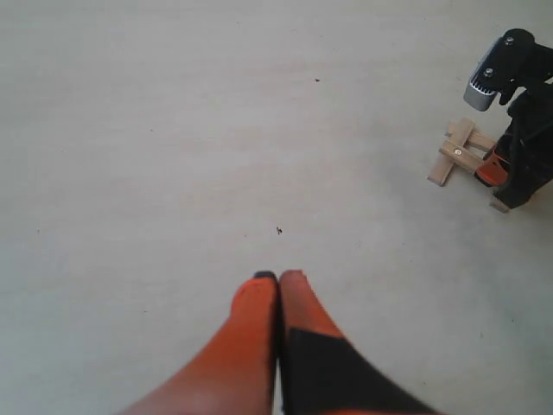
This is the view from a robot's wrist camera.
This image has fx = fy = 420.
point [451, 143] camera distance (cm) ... 51.0
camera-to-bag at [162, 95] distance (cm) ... no bag in this image
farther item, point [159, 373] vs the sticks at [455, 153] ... sticks at [455, 153]
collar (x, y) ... collar not visible
